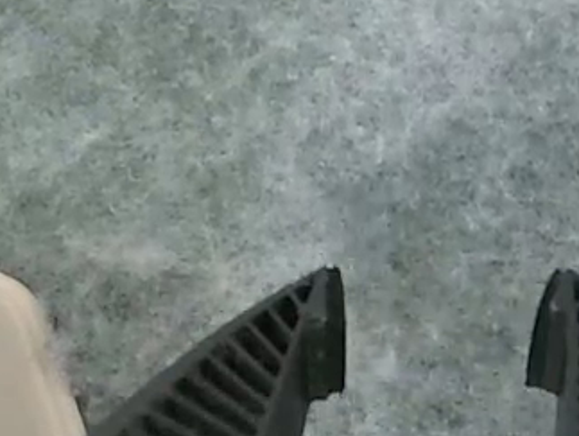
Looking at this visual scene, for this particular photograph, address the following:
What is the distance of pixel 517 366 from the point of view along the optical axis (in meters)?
0.17

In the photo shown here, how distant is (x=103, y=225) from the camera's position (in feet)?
0.59

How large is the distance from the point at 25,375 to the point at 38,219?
0.03 metres

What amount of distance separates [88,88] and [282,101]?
0.04 m

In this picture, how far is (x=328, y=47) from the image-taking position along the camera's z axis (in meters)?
0.18

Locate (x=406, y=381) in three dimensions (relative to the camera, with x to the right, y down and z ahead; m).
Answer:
(0.024, 0.034, 0.169)

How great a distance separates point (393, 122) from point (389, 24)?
0.076 feet

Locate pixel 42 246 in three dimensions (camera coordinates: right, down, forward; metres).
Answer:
(-0.052, 0.006, 0.182)

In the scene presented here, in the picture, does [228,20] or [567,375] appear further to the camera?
[228,20]

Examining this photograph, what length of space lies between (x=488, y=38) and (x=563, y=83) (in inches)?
0.77

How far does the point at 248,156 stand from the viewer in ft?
0.59

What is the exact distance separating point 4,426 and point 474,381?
0.09 m

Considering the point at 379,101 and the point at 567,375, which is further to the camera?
the point at 379,101

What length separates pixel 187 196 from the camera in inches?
7.07

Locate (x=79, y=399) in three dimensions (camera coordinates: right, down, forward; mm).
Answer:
(-42, 37, 176)

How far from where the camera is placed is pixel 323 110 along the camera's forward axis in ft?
0.59

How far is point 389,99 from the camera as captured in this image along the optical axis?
178mm

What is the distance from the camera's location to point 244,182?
0.18 m

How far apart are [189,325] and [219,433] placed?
79 millimetres

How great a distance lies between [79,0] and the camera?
7.45 inches
